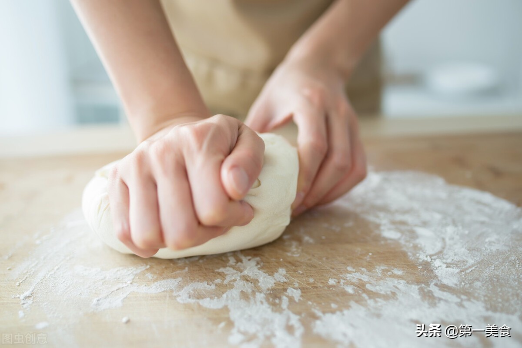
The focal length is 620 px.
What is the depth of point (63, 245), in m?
0.620
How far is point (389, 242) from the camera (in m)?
0.599
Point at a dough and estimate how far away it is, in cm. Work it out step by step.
Location: (236, 238)
Edge pixels: (89, 225), (294, 194)
Size in pixels = √((294 - 89)² + (225 - 194)²) = 207 px
True size ≈ 19.5 cm
Distance = focal length · true size / size in pixels = 620 · 19.5 / 207 = 58.4 cm
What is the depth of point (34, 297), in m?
0.537
